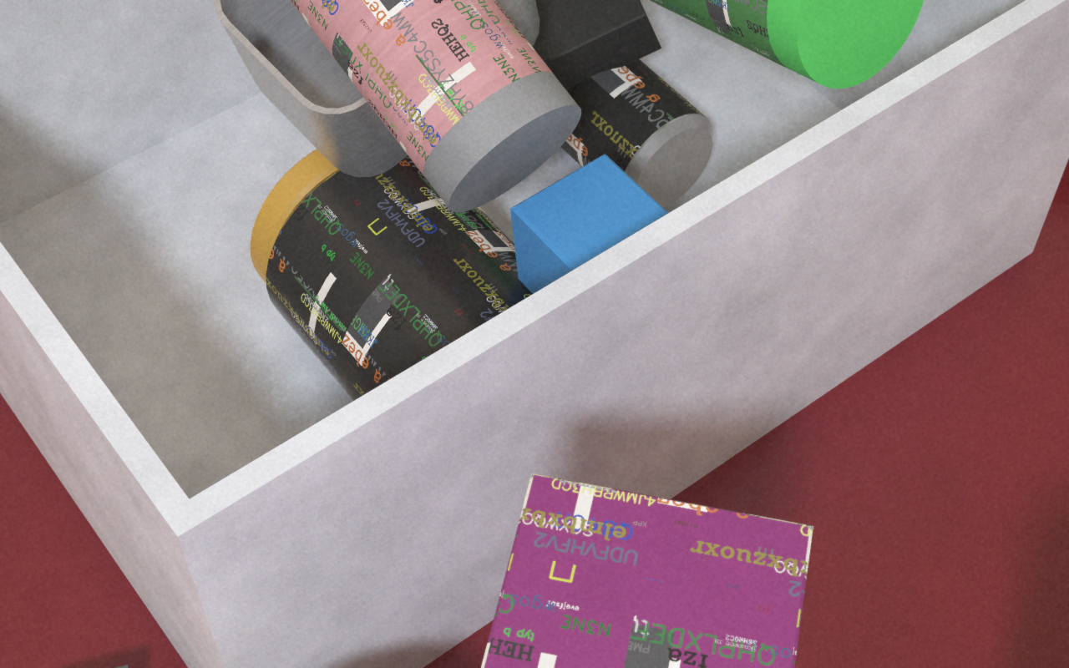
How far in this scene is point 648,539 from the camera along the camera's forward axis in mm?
391

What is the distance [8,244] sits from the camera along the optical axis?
0.71m

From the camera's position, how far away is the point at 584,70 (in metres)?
0.70

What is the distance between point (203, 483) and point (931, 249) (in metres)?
0.30

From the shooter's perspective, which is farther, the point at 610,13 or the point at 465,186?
the point at 610,13

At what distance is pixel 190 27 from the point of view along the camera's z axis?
0.72 meters

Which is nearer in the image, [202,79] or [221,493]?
[221,493]

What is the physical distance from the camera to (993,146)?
0.61 metres

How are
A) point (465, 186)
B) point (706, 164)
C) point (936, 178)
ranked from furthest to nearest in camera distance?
point (706, 164) → point (936, 178) → point (465, 186)

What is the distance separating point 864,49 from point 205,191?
316mm

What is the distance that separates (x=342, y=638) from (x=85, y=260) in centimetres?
25.6

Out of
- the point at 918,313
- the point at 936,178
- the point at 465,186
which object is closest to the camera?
the point at 465,186

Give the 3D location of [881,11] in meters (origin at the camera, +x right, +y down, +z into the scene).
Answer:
(0.122, -0.113, 0.564)

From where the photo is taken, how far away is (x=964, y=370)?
0.68 metres

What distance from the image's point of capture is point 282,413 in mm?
659

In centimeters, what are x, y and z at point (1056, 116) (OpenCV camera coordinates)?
(20.5, -8.5, 62.9)

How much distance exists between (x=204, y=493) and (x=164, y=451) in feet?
0.70

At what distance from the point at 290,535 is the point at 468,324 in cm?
13.2

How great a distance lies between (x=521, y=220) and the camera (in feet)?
1.84

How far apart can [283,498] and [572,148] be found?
303 mm

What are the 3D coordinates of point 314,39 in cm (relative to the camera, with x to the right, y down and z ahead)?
(-8.7, -11.7, 63.8)

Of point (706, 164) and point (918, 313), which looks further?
point (706, 164)

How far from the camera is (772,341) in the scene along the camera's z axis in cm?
59.9
